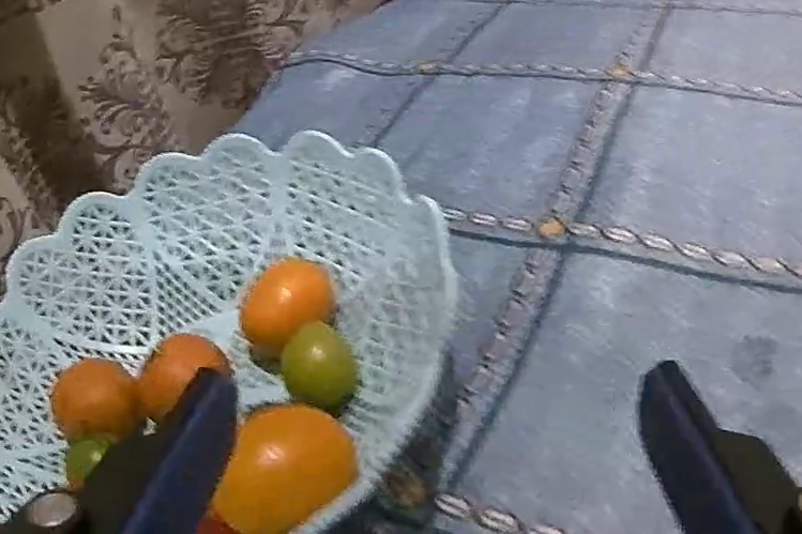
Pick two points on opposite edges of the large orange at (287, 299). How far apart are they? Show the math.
Actual size ≈ 4.1 cm
Edge pixels: (243, 332), (327, 271)
Size in the image = √((327 - 243)² + (332 - 271)²) = 104 px
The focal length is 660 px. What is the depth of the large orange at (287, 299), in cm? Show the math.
Depth = focal length · actual size / size in the image = 660 · 4.1 / 104 = 26.0 cm
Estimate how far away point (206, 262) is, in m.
0.30
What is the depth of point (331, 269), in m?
0.28
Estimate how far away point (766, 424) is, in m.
0.19
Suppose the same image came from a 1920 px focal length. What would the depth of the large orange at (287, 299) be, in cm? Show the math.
Depth = focal length · actual size / size in the image = 1920 · 4.1 / 104 = 75.7 cm
